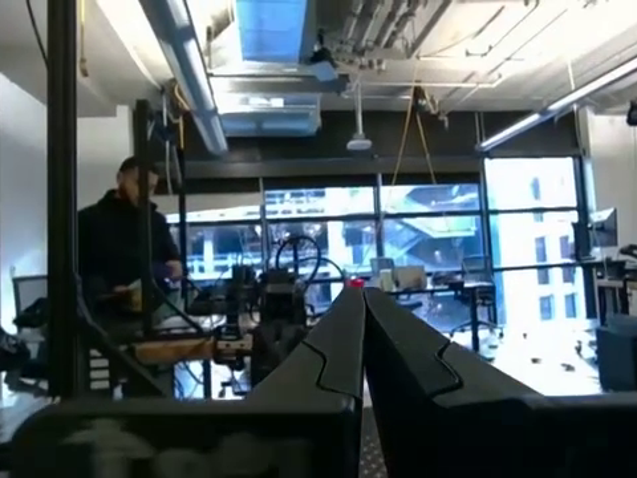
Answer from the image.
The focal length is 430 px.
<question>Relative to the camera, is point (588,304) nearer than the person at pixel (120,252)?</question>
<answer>no</answer>
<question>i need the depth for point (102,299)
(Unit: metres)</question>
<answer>About 1.917 m from the camera.</answer>
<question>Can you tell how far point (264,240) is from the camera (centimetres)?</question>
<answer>That's 504.3 cm.</answer>
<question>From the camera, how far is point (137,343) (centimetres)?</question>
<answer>Maybe 179.0 cm.</answer>
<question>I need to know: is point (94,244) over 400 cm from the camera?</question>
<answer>no</answer>
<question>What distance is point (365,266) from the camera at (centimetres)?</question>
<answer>It's roughly 507.4 cm from the lens.</answer>
